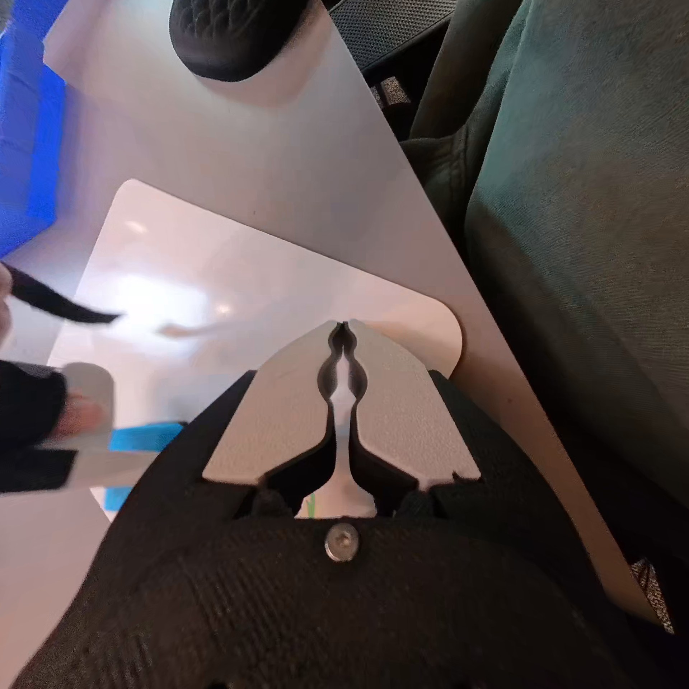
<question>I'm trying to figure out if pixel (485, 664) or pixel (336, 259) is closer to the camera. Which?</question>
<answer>Pixel (485, 664).</answer>
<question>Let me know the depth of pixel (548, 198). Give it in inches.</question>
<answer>4.0 inches.</answer>
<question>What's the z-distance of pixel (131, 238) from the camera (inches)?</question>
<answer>9.5 inches.</answer>
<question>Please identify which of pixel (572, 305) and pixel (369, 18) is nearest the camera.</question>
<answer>Pixel (572, 305).</answer>
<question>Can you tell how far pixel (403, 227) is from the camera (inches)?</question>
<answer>5.7 inches.</answer>
